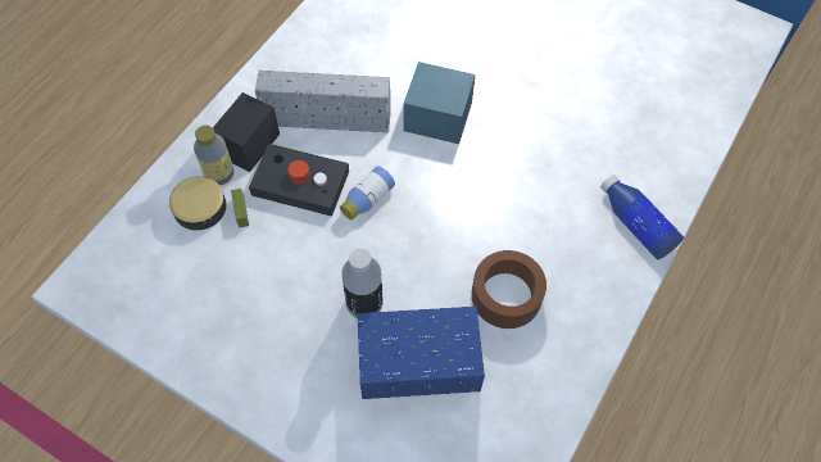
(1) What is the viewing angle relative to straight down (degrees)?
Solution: 29°.
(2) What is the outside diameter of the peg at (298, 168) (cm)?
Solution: 3 cm.
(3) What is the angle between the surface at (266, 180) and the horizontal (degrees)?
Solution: 0°.
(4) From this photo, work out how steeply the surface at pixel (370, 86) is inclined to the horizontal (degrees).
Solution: 0°.
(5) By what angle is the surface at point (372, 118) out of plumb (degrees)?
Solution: 0°.
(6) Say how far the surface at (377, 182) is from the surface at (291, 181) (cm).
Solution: 14 cm.
